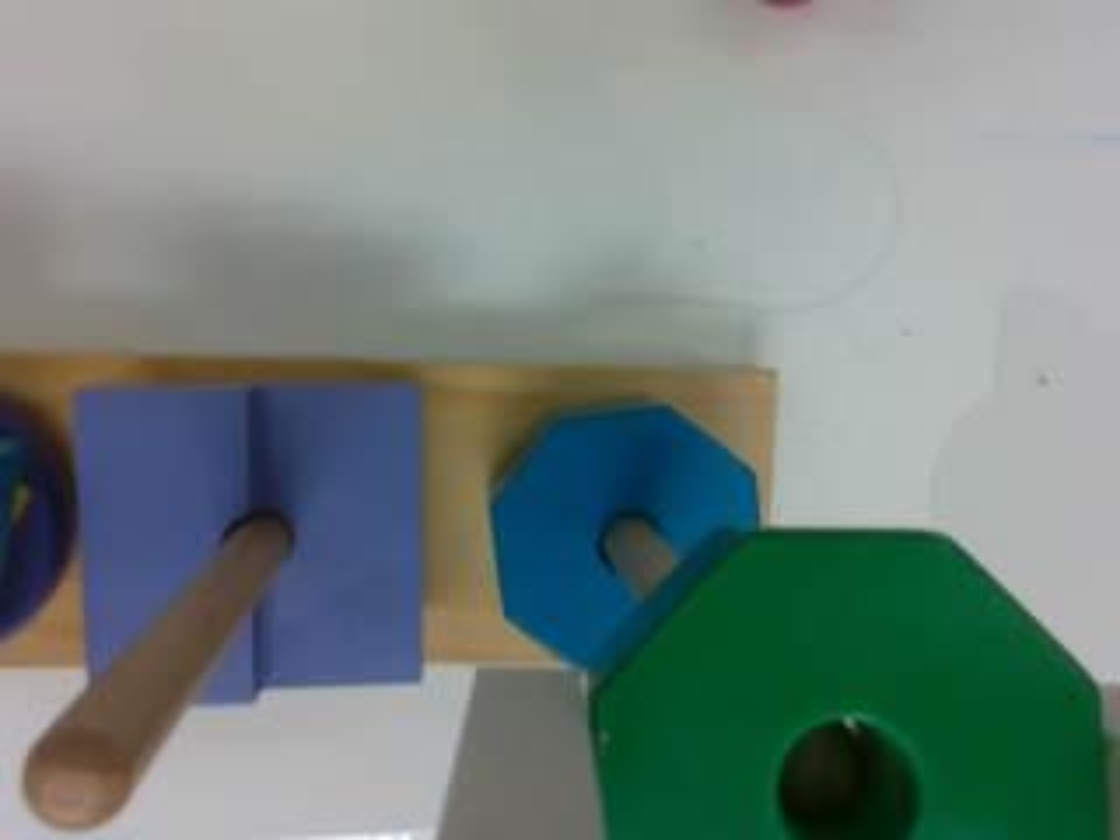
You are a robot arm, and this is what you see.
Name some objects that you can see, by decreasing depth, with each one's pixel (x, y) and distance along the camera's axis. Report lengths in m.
- wooden peg board: [474, 414]; 0.302 m
- purple round block: [43, 537]; 0.282 m
- blue octagonal block: [582, 470]; 0.273 m
- purple rectangular block: [162, 474]; 0.255 m
- teal block: [12, 456]; 0.246 m

